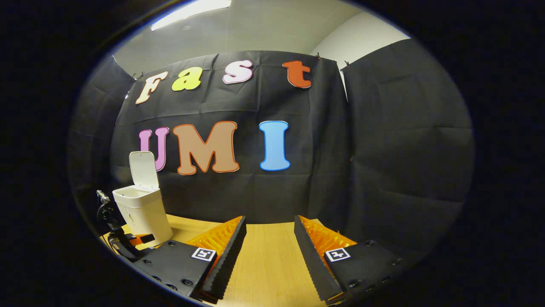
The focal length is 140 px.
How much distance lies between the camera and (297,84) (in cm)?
69.6

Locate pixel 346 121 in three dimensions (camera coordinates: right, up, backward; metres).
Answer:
(0.474, 0.313, -0.724)

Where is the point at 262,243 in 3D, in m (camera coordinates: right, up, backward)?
(-0.031, -0.384, -0.533)

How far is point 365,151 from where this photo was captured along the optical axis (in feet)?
2.189

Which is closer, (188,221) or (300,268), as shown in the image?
(300,268)

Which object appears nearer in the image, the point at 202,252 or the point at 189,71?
the point at 202,252

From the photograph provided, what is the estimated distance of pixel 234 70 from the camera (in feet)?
2.190

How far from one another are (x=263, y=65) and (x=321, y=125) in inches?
22.38

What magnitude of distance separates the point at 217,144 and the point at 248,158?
0.182 m

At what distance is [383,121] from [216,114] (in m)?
0.908

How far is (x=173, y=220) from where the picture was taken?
0.660m

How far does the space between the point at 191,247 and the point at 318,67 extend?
3.676 feet

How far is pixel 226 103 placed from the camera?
66.9cm

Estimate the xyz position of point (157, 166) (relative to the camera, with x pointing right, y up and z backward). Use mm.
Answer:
(-681, -1, -653)

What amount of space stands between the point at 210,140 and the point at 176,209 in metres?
0.541

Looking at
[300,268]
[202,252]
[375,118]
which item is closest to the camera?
[202,252]

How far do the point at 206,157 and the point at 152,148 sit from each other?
0.413m

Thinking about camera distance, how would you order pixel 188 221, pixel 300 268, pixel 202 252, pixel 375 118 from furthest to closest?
pixel 188 221 → pixel 375 118 → pixel 300 268 → pixel 202 252

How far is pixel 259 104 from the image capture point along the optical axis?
685 millimetres

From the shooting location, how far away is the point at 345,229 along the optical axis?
792mm

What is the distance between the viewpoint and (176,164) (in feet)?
2.187

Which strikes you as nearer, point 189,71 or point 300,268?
point 300,268

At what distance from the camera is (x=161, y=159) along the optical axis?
2.140 ft
